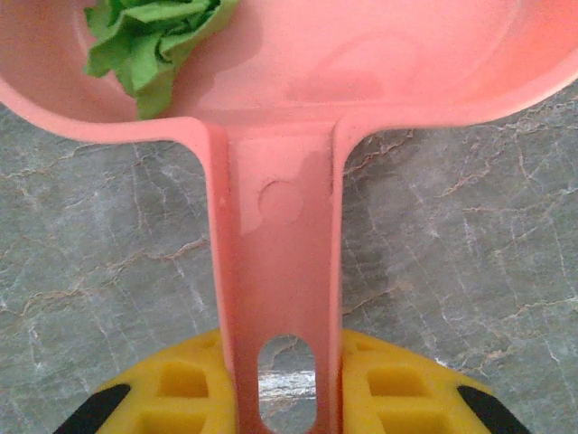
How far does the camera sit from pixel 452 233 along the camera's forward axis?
0.13m

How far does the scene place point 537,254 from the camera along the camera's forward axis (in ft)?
0.43

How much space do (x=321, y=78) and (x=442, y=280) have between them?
3.44 inches

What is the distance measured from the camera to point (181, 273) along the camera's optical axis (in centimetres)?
14.5

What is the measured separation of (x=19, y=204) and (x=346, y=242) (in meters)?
0.14

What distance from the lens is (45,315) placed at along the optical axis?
0.497ft

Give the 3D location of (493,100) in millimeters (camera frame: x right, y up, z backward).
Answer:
(35, 20, -62)

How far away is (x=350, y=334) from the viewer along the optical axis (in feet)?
0.27

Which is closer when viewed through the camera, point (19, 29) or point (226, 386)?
point (226, 386)

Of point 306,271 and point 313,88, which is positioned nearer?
point 306,271

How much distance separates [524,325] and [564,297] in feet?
0.06

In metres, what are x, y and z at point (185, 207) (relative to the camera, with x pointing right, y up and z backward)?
(-0.044, 0.003, -0.144)

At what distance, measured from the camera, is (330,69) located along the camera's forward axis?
3.91 inches

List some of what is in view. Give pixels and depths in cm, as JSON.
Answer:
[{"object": "pan", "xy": [379, 63], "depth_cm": 9.8}]

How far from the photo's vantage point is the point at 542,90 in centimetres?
6.2

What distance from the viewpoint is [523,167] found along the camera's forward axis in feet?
0.43

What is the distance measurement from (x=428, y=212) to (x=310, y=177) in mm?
79

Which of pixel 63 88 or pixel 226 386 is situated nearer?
pixel 226 386
